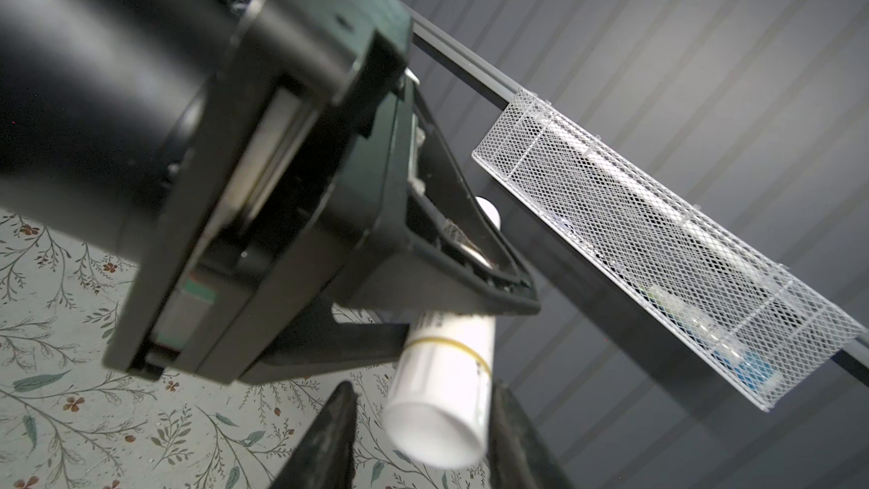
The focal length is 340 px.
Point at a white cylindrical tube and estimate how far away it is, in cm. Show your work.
Pixel: (439, 397)
Opposite edges: (391, 386), (490, 393)
Span in pixels = √((490 − 391)² + (393 − 386)²) = 99 px
True span ≈ 2.4 cm
Distance from the camera = focal length × true span / span in pixels = 340 × 2.4 / 99 = 8.2 cm
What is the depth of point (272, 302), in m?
0.07
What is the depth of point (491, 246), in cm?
11.3
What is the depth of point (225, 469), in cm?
34.0
